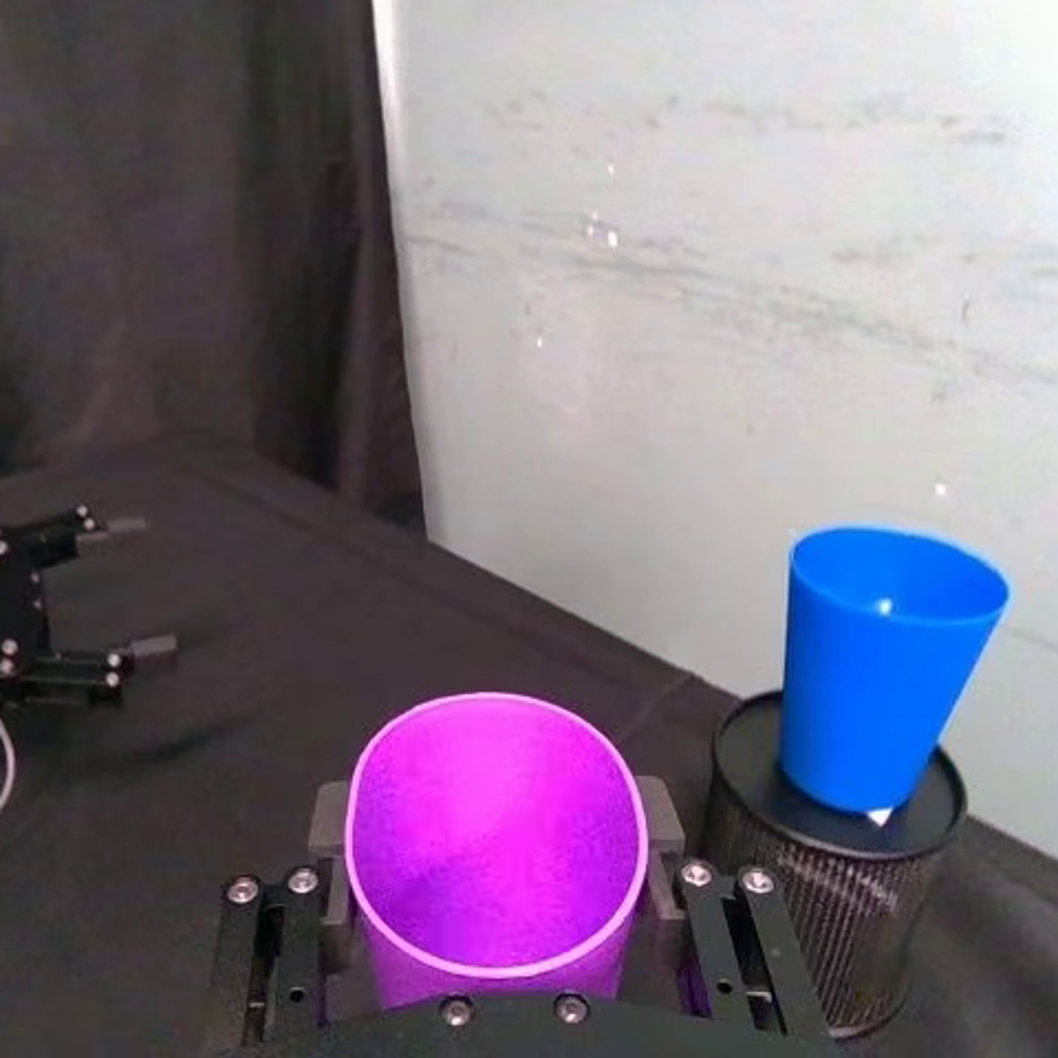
the blue cup located at (893, 660) major axis length ... 0.095 metres.
the blue cup located at (893, 660) depth estimate ... 0.255 metres.
